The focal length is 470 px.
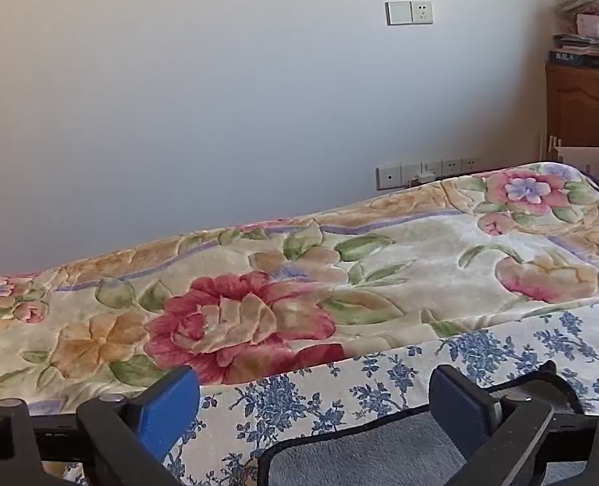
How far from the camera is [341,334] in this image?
58.0 cm

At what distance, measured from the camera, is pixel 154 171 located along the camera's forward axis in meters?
1.525

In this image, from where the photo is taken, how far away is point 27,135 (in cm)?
138.7

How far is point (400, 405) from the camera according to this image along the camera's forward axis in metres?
0.426

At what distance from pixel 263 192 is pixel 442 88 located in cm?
74.4

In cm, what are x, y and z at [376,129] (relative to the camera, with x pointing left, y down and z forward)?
(-26.6, -39.8, 158.9)

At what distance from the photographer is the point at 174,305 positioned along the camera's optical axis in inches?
27.03

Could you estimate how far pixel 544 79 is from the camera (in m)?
1.584

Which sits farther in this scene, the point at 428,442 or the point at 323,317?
the point at 323,317

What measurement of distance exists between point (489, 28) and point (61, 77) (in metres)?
1.507

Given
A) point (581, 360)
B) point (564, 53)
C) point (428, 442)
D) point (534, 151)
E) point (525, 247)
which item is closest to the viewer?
point (428, 442)

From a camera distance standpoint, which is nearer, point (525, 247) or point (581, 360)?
point (581, 360)

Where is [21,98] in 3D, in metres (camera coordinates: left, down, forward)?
(0.949, -0.501, 1.334)

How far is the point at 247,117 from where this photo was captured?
1509 millimetres

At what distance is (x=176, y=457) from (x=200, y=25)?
133.5cm

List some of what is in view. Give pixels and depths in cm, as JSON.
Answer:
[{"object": "floral blanket", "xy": [288, 283], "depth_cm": 70.5}, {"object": "blue-flowered white cloth", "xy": [595, 364], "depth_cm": 41.5}]

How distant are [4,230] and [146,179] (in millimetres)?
603

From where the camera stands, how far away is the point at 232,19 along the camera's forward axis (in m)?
1.372
